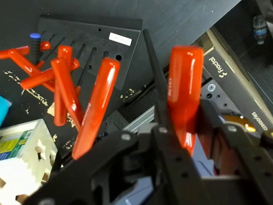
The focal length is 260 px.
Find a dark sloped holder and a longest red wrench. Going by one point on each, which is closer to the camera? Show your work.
Dark sloped holder: pixel (126, 26), depth: about 52.3 cm
Longest red wrench: pixel (186, 70), depth: about 16.0 cm
Comparison: 16.0 < 52.3
Closer: longest red wrench
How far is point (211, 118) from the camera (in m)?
0.141
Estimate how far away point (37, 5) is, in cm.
49.9
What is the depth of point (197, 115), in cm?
16.4
